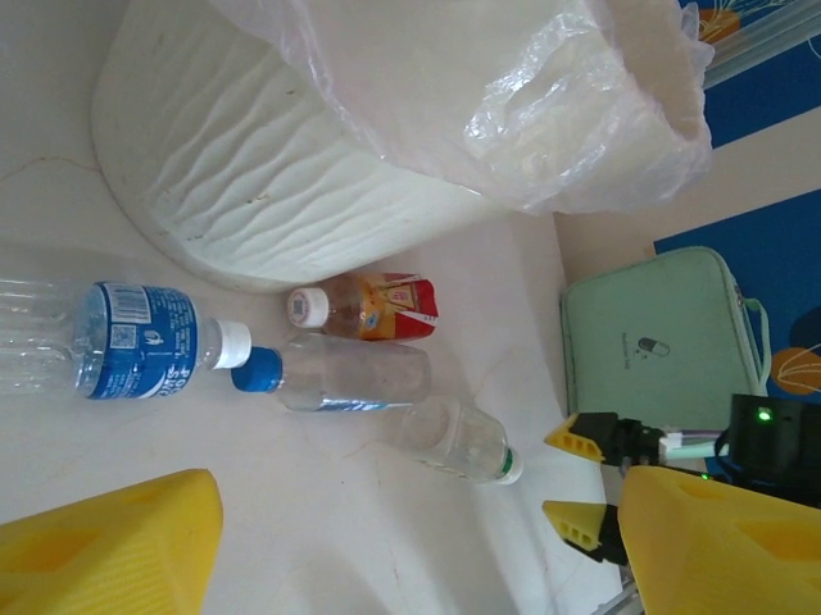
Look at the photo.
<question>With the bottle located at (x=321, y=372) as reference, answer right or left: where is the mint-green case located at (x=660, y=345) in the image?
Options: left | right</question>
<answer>right</answer>
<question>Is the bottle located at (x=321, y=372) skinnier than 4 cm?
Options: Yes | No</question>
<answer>No</answer>
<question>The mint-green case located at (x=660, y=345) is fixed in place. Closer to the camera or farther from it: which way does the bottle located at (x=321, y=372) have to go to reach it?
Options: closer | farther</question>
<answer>farther</answer>
